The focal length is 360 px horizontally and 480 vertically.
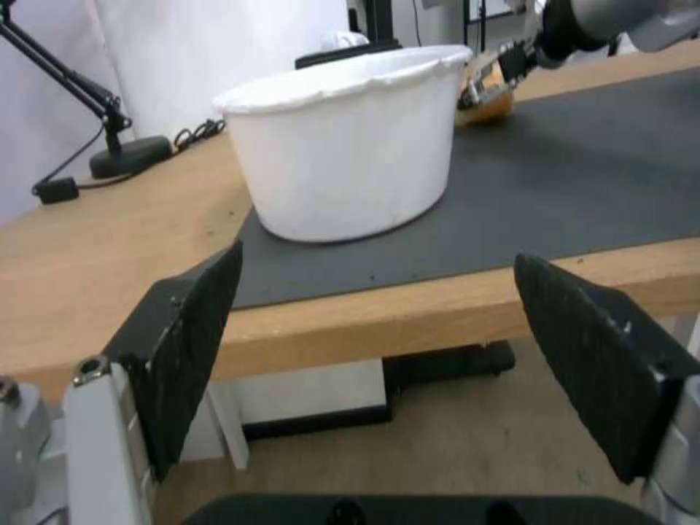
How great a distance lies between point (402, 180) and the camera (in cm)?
27.1

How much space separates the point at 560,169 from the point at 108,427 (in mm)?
372

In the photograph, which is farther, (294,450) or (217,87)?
(294,450)

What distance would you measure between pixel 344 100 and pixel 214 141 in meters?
0.583

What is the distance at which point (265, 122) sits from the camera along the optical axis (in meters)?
0.247

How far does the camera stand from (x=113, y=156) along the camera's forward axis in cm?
64.0

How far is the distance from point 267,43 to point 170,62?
221mm

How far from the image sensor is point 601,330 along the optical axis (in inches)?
3.30

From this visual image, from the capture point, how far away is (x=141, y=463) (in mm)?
72

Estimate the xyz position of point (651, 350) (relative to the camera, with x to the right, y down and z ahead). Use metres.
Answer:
(0.064, 0.014, 0.075)

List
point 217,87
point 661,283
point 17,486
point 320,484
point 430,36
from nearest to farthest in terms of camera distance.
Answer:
point 17,486
point 661,283
point 217,87
point 320,484
point 430,36

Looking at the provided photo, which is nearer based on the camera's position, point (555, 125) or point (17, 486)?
point (17, 486)

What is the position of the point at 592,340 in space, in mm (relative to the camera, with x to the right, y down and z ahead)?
(60, 15, 87)

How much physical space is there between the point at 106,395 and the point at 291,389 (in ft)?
3.686

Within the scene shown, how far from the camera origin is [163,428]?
0.079 m

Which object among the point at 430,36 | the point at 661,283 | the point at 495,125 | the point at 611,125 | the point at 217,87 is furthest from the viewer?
the point at 430,36

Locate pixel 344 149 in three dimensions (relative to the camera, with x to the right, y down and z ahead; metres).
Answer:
(-0.004, -0.059, 0.247)

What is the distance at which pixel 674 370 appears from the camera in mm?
70

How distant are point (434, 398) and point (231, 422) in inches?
26.20

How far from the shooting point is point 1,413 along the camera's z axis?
2.58 inches

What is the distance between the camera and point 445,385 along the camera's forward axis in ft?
4.066

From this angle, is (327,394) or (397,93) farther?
(327,394)

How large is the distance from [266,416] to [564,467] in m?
0.894
